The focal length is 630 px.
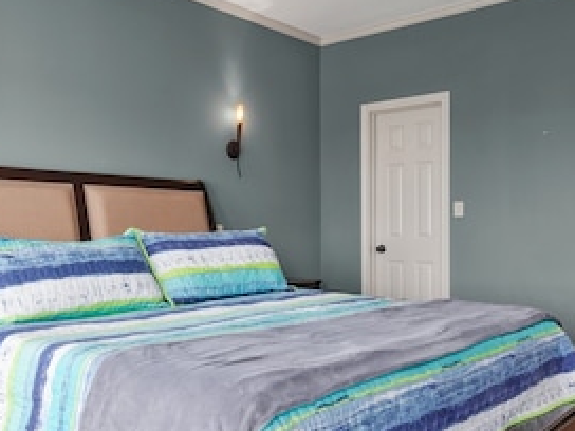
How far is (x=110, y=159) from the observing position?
3727 millimetres

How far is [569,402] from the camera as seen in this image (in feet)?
8.33

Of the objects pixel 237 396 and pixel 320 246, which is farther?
pixel 320 246

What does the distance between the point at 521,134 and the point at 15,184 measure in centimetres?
326

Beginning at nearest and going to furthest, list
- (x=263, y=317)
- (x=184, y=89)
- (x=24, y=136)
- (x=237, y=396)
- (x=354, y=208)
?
(x=237, y=396)
(x=263, y=317)
(x=24, y=136)
(x=184, y=89)
(x=354, y=208)

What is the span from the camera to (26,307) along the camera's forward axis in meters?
2.34

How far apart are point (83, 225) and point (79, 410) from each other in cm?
190

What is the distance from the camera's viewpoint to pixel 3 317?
7.50 ft

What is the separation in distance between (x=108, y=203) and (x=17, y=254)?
110 centimetres

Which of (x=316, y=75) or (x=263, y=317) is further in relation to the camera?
(x=316, y=75)

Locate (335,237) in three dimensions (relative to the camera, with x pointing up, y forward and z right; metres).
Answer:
(-0.19, 5.37, 0.38)

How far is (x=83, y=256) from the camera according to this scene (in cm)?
266

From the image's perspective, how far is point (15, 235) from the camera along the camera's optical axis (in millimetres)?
3052

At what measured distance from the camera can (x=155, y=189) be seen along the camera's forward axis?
12.7 ft

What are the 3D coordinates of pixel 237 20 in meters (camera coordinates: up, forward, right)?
(1.43, 4.63, -0.38)

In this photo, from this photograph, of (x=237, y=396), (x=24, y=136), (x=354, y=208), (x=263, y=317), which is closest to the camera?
(x=237, y=396)

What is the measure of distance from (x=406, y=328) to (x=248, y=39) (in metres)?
3.10

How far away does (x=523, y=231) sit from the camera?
4.43 meters

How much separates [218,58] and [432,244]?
2110 millimetres

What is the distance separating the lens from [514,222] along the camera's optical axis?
447 cm

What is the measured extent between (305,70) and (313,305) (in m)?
2.90

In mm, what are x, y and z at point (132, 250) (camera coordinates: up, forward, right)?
(-164, 2914, -733)
